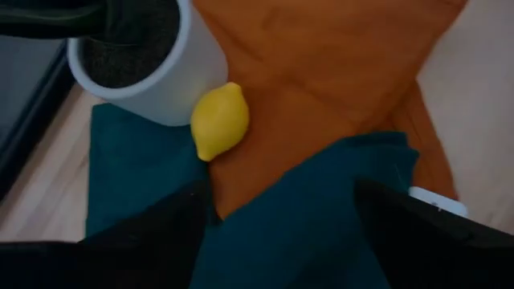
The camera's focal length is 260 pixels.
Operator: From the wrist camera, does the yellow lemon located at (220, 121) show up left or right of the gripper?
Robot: Left.
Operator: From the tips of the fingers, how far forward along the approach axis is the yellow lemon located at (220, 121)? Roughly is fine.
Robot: 9 centimetres.
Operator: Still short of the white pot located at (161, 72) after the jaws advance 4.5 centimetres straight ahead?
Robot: Yes.
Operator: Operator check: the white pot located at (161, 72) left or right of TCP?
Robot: Left.
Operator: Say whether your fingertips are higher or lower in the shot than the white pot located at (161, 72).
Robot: Lower.
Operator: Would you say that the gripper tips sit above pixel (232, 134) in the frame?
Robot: No.
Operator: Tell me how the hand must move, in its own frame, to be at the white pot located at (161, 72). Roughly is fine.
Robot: Left: 7 centimetres, up: 4 centimetres and forward: 7 centimetres.
